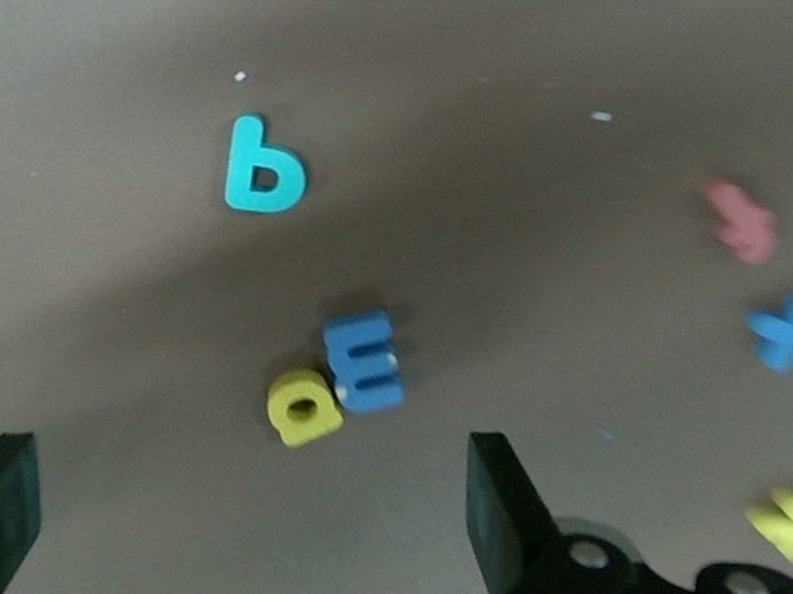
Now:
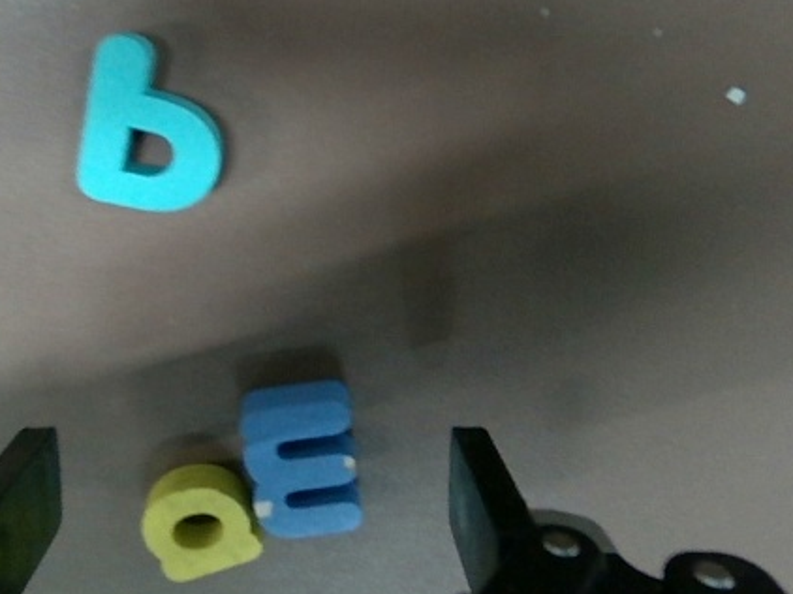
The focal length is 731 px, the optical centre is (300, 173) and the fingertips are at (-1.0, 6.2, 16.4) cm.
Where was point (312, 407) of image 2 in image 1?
[367, 324]
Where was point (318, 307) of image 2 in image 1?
[366, 262]
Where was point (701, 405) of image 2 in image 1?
[611, 304]
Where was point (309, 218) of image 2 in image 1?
[357, 209]
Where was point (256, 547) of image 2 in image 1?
[339, 419]
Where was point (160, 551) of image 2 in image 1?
[279, 425]
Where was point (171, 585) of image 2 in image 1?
[287, 450]
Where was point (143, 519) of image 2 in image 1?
[268, 404]
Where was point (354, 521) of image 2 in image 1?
[399, 399]
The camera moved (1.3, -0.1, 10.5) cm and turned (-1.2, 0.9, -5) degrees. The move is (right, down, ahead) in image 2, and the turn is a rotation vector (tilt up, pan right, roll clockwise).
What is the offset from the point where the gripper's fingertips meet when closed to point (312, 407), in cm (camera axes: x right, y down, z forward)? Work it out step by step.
Match in image 1: (367, 324)
Lens distortion: small
Without the rotation = (367, 324) rotated by (1.2, -0.9, 5) degrees = (343, 313)
Disparity in y = 313 − 407 = -94 px
Pixels from centre = 313 − 173 = 140 px
Depth = (focal length × move down − pixels from centre × move ahead) / disparity = (731 × (-0.1) − 140 × 10.5) / (-94) = (-73.1 − 1470) / (-94) = -1543.1 / (-94) = 16.4 cm
Right of the camera = (x − centre x) × depth / focal length = (312 − 300) × 16.4 / 731 = 0.3 cm
Down from the camera = (y − centre y) × depth / focal length = (407 − 173) × 16.4 / 731 = 5.2 cm
Offset = (right, down, depth) − fingertips = (0.3, 5.2, 16.4) − (-1.0, 6.2, 16.4) = (1.3, -1.0, 0.0) cm
Between the fingers? yes
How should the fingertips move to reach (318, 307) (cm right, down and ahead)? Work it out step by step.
Match in image 1: (366, 262)
Lens distortion: small
Without the rotation = (366, 262) rotated by (1.2, -0.9, 5) degrees = (347, 251)
Disparity in y = 251 − 307 = -56 px
Pixels from centre = 251 − 173 = 78 px
Depth = (focal length × move down − pixels from centre × move ahead) / disparity = (731 × (-0.1) − 78 × 10.5) / (-56) = (-73.1 − 819) / (-56) = -892.1 / (-56) = 15.9 cm
Right of the camera = (x − centre x) × depth / focal length = (318 − 300) × 15.9 / 731 = 0.4 cm
Down from the camera = (y − centre y) × depth / focal length = (307 − 173) × 15.9 / 731 = 2.9 cm
Offset = (right, down, depth) − fingertips = (0.4, 2.9, 15.9) − (-1.0, 6.2, 16.4) = (1.4, -3.3, -0.5) cm
Between the fingers? no
